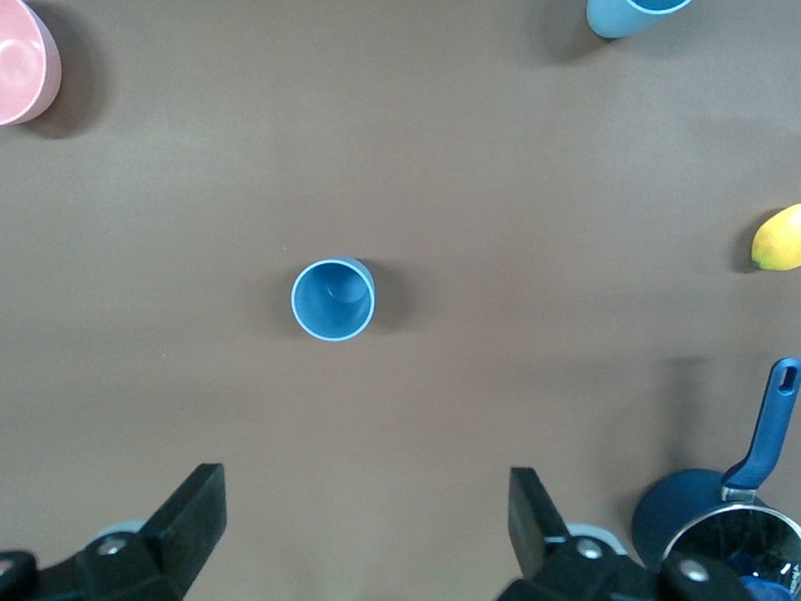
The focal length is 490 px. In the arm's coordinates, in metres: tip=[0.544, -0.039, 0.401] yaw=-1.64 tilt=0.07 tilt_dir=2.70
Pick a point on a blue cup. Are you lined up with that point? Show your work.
Blue cup: at (334, 288)
Going straight down, the gripper lands at: (399, 290)
Gap right in the picture ~ -0.073 m
Gap up in the picture ~ 0.004 m
Picture right, in the arm's axes = (cos(yaw), sin(yaw)) = (cos(-1.64), sin(-1.64)) = (-0.069, -0.998)
Picture up, in the arm's axes = (-sin(yaw), cos(yaw)) = (0.998, -0.069)
Move = gap right * picture right + gap up * picture up = -0.073 * (-0.069, -0.998) + 0.004 * (0.998, -0.069) = (0.009, 0.073) m
Goal = tip + move = (0.544, -0.039) + (0.009, 0.073) = (0.553, 0.034) m
Distance to move = sqrt(0.009**2 + 0.073**2) = 0.074 m
Lined up (within 0.02 m)? 0.074 >= 0.02, so no
